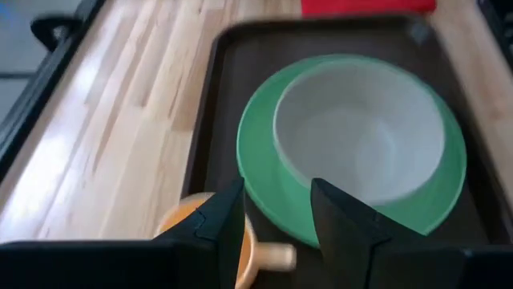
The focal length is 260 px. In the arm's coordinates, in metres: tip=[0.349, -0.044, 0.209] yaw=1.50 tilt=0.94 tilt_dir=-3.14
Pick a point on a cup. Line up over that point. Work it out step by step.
Cup: pixel (268, 256)
Spot straight below the gripper: (287, 254)
Error right in the image ~ -0.016 m
Error up in the image ~ -0.001 m
Image right, in the arm's axes = (cos(yaw), sin(yaw)) = (cos(1.50), sin(1.50)) = (0.071, 0.997)
Image up, in the arm's axes = (-sin(yaw), cos(yaw)) = (-0.997, 0.071)
Move = error right * image right + error up * image up = -0.016 * (0.071, 0.997) + (-0.001) * (-0.997, 0.071) = (0.000, -0.016) m
New position = tip + move = (0.349, -0.044) + (0.000, -0.016) = (0.349, -0.060) m
Length of the move = sqrt(0.000**2 + (-0.016)**2) = 0.016 m
Lined up to begin with (within 0.02 m)? 0.016 < 0.02, so yes
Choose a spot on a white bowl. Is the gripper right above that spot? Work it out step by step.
White bowl: pixel (358, 124)
Spot straight below the gripper: (287, 254)
Error right in the image ~ 0.102 m
Error up in the image ~ 0.166 m
Image right, in the arm's axes = (cos(yaw), sin(yaw)) = (cos(1.50), sin(1.50)) = (0.071, 0.997)
Image up, in the arm's axes = (-sin(yaw), cos(yaw)) = (-0.997, 0.071)
Move = error right * image right + error up * image up = 0.102 * (0.071, 0.997) + 0.166 * (-0.997, 0.071) = (-0.158, 0.113) m
New position = tip + move = (0.349, -0.044) + (-0.158, 0.113) = (0.191, 0.069) m
Length of the move = sqrt((-0.158)**2 + 0.113**2) = 0.194 m
Lined up (within 0.02 m)? 0.194 >= 0.02, so no
